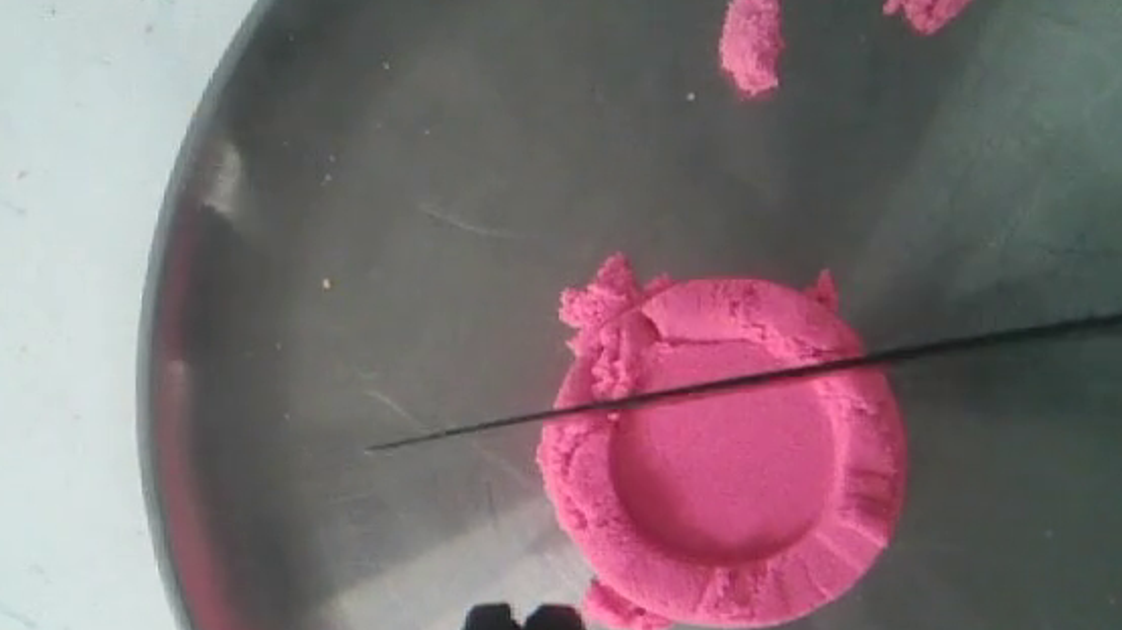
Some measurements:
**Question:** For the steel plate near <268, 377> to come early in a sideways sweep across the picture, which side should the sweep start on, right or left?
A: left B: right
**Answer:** A

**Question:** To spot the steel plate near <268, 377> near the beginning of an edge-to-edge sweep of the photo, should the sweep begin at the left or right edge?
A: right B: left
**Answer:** B

